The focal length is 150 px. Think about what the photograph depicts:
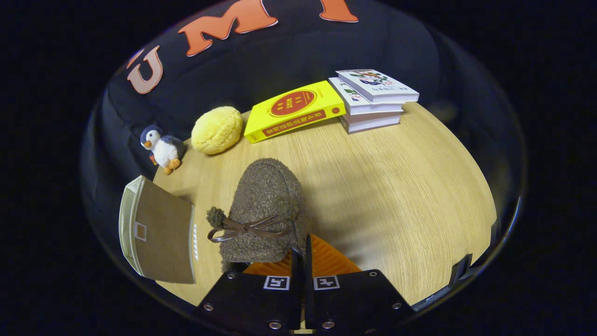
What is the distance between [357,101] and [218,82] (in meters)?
0.507

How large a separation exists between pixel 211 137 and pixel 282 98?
0.803 ft

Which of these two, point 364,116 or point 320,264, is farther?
point 364,116

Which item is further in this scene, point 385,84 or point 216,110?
point 216,110

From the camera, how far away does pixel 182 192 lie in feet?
1.169

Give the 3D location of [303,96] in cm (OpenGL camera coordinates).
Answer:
(0.0, 24.7, -37.7)

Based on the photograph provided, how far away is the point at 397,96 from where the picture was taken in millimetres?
268

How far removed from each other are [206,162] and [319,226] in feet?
1.272

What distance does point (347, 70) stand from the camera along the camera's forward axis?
0.414 meters

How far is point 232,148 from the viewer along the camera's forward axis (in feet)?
1.331

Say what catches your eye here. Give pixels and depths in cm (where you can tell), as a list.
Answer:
- fuzzy brown shoe (266,210): 12.9 cm
- wooden table (396,186): 24.4 cm
- penguin toy (161,148)
- storage box (156,231)

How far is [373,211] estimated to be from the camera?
9.04 inches

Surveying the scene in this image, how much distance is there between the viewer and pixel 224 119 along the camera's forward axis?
0.342m

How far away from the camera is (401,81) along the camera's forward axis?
0.423 m

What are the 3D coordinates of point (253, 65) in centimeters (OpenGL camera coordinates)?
(-17.6, 43.8, -38.3)

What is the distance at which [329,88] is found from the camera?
362 mm

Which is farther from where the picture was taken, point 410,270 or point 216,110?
point 216,110

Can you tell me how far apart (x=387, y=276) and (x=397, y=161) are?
0.248 metres
